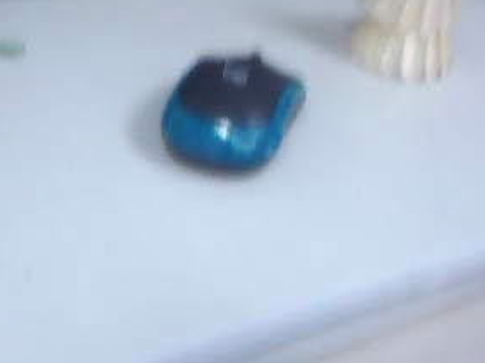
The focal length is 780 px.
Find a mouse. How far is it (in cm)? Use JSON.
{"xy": [230, 110], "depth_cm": 33.1}
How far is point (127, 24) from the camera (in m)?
0.466
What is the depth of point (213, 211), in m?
0.320
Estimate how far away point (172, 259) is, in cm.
29.2
